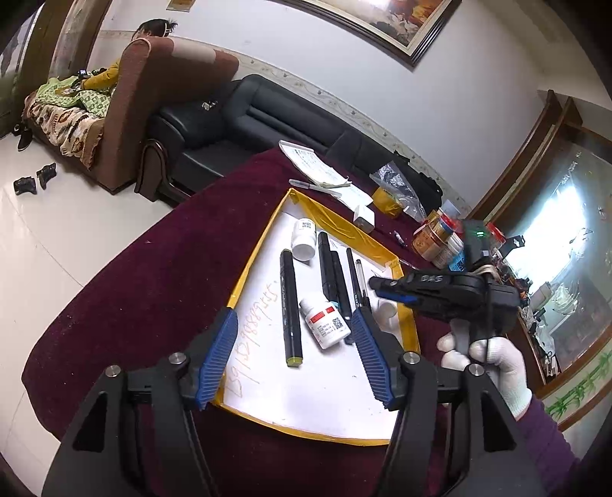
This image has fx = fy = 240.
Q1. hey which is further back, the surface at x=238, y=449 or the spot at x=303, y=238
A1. the spot at x=303, y=238

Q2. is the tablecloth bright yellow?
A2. no, the tablecloth is a dark maroon color.

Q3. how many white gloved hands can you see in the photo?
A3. just one

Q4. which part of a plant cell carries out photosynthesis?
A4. the chloroplast

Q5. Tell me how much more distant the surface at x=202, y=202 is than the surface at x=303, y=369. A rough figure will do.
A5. 8 cm

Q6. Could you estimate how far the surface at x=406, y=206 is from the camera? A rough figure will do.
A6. 132 cm

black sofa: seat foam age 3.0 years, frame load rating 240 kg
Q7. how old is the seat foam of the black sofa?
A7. 3.0 years

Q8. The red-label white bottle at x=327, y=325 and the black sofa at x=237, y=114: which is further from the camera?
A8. the black sofa

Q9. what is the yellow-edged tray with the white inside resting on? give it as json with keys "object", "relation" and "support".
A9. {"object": "yellow-edged tray", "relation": "on", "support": "table with a dark maroon cloth"}

